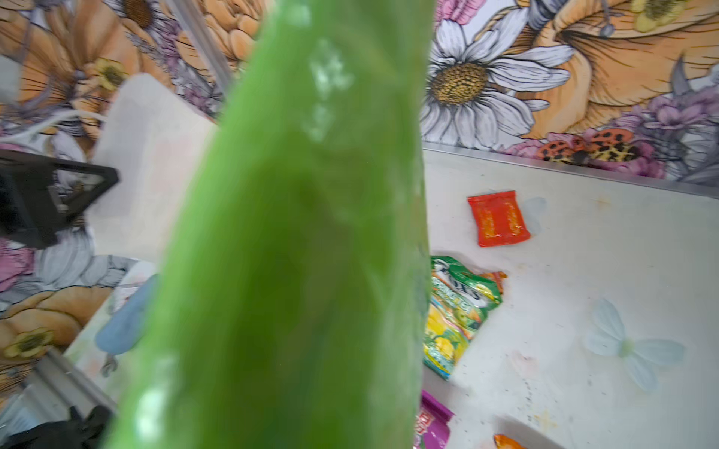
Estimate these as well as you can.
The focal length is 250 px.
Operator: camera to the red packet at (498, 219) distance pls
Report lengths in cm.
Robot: Around 46.2 centimeters.
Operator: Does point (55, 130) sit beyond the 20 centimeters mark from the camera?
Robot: Yes
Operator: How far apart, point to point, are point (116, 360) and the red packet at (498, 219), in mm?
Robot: Looks like 785 millimeters.
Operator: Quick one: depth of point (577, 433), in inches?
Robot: I'd say 12.9 inches.
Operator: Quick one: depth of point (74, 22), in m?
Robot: It's roughly 0.465 meters from the lens.
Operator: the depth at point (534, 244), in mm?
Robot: Roughly 449 millimeters.
